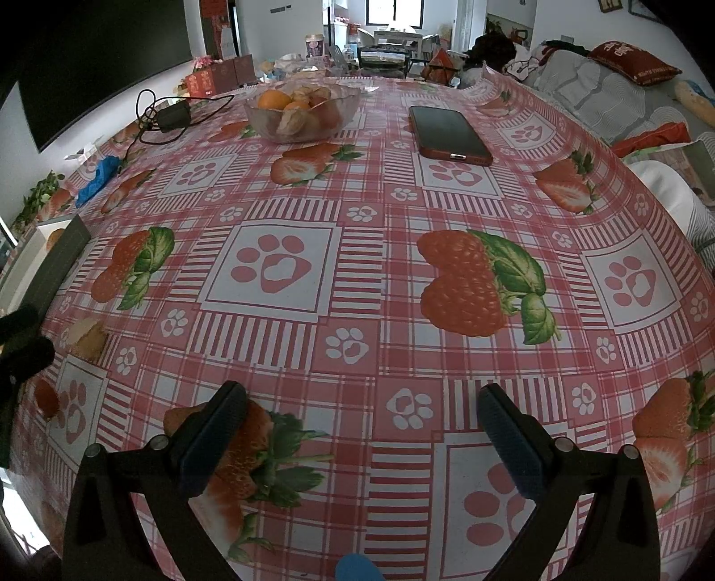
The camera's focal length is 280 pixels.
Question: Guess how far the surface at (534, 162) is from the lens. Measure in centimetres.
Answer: 23.2

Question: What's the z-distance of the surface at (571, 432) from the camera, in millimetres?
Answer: 95

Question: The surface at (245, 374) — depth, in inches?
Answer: 4.6

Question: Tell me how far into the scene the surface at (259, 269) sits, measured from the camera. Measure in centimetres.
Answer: 14.9

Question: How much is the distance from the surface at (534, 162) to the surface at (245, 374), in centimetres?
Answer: 33.4

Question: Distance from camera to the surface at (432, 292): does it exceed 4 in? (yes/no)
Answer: yes

